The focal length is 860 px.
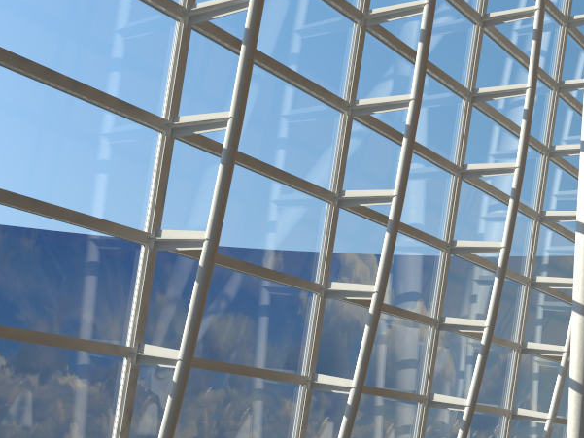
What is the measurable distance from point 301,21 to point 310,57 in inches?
15.8

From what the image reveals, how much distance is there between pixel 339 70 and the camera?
35.2 feet

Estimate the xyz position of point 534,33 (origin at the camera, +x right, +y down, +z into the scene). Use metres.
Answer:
(3.35, -2.51, 12.48)

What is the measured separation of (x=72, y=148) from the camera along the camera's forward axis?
7.81m

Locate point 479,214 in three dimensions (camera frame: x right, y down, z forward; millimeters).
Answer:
(2862, -57, 13329)

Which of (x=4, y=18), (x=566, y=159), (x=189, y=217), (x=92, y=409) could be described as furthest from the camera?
(x=566, y=159)

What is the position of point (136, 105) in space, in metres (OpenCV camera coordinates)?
(-1.47, -1.06, 8.38)

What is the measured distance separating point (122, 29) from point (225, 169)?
1662mm

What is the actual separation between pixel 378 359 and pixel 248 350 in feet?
8.29

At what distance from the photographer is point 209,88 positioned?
358 inches

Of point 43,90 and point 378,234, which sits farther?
point 378,234

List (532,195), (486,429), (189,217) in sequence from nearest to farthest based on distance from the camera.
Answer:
(189,217)
(486,429)
(532,195)

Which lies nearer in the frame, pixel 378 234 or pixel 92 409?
pixel 92 409

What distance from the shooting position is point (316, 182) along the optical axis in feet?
34.1

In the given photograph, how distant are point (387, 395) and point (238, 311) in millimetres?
3058

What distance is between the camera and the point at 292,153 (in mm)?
10060

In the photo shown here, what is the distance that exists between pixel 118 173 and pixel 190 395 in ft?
7.88

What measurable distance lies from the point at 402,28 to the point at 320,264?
345 cm

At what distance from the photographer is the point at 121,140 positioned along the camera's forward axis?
8230mm

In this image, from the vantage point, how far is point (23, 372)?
7.33 m

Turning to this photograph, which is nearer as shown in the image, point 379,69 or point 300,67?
point 300,67

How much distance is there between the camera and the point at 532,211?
47.6 feet

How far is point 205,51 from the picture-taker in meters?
9.07
